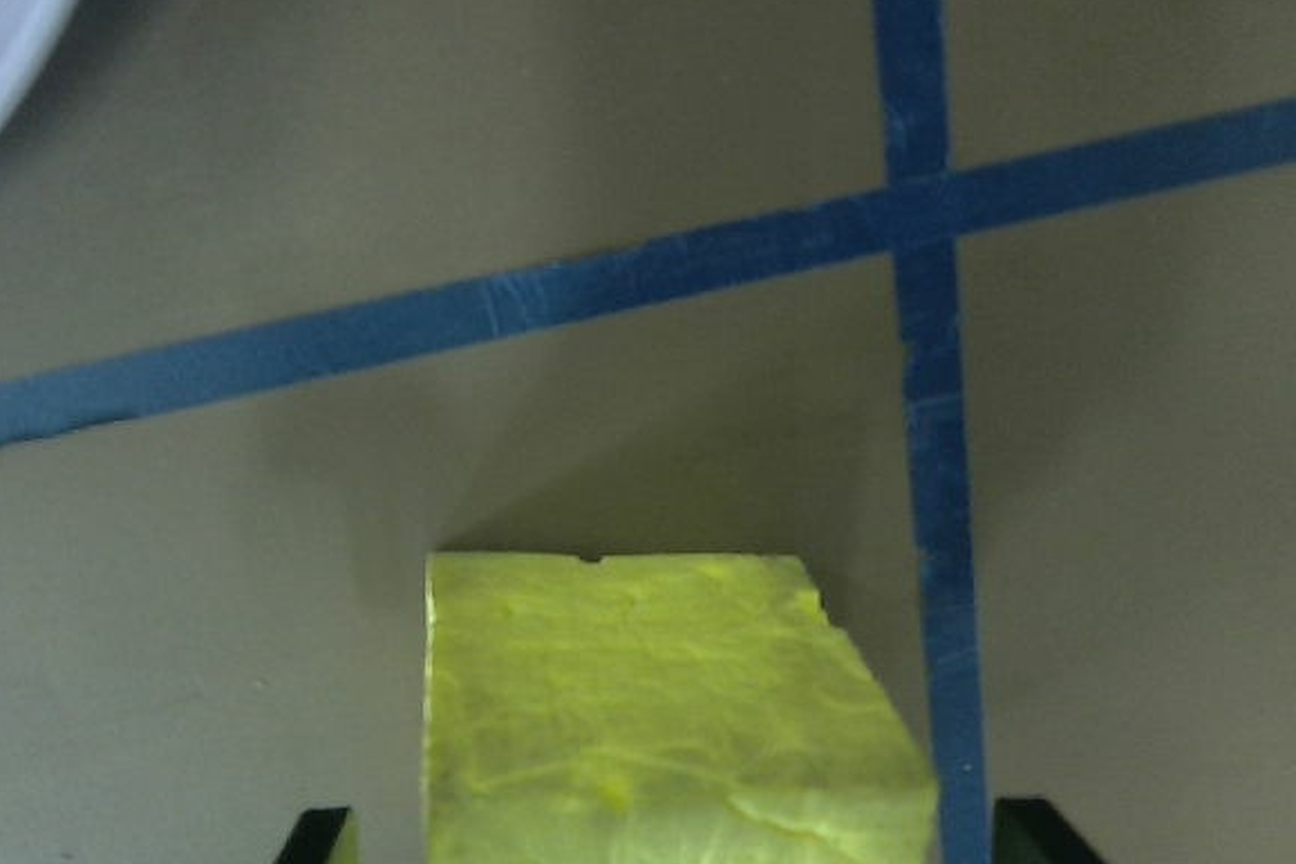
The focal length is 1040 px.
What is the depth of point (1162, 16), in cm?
14.9
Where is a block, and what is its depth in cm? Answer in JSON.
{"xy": [681, 793], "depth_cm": 11.9}
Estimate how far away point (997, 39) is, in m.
0.148
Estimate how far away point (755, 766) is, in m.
0.123
